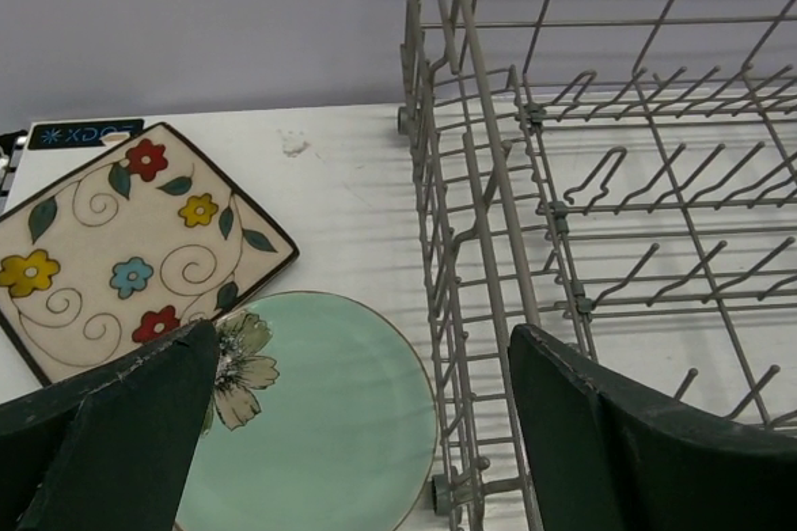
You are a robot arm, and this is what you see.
From which side should air be blown at the cream floral square plate at (118,242) to move it toward the photo's middle, right or left?
left
Suppose someone pokes the cream floral square plate at (118,242) so it slides right in the picture; does it go away from the centre or toward the centre of the frame?
toward the centre
